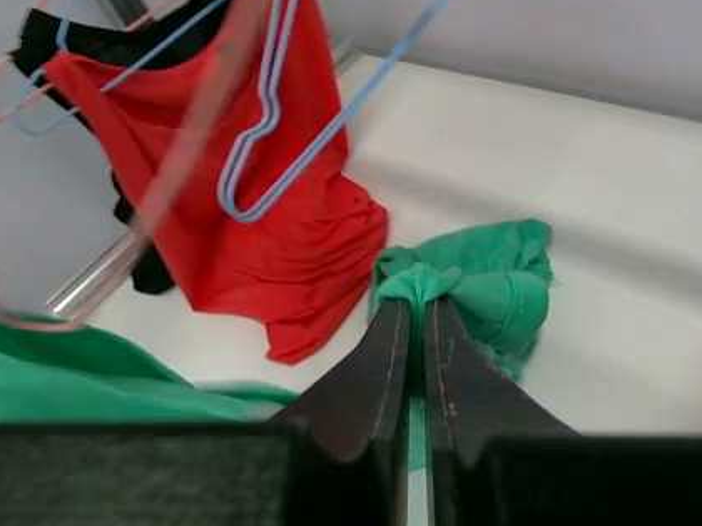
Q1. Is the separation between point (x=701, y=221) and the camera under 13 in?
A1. No

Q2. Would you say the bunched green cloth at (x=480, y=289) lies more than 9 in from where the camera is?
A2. No

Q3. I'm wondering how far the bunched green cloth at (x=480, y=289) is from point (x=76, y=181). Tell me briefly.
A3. Straight line: 35.5 in.

